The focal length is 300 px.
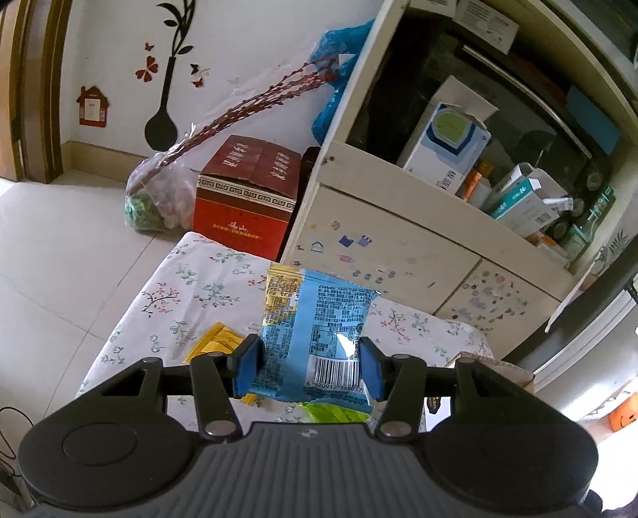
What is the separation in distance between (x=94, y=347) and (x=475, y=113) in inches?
31.93

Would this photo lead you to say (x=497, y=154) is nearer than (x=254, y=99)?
Yes

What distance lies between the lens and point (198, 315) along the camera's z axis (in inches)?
13.46

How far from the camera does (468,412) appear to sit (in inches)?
2.44

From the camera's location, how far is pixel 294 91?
648mm

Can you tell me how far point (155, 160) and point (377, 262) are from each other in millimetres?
655

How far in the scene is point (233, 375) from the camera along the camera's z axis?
99 mm

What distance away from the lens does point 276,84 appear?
63.6cm

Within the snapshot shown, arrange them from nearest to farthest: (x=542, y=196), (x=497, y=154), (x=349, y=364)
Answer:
(x=349, y=364) → (x=542, y=196) → (x=497, y=154)

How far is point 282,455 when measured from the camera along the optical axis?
0.053 metres

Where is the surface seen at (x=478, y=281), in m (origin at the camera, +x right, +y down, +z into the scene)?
(0.276, 0.011, 0.429)

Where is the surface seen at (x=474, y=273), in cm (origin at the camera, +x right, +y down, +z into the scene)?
(26.2, -0.1, 42.1)

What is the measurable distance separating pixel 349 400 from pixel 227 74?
0.858 meters

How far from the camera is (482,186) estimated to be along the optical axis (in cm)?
35.7

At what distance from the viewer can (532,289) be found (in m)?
0.425

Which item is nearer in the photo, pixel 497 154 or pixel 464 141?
pixel 464 141

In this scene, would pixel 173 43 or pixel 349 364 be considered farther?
pixel 173 43

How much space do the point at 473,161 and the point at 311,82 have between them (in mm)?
505

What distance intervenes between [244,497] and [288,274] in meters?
0.126

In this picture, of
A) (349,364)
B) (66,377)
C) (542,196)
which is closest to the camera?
(349,364)

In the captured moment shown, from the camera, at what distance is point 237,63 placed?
64.7 centimetres

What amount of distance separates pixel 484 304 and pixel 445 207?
21.6 cm

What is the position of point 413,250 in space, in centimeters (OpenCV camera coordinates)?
(14.9, -3.4, 41.0)
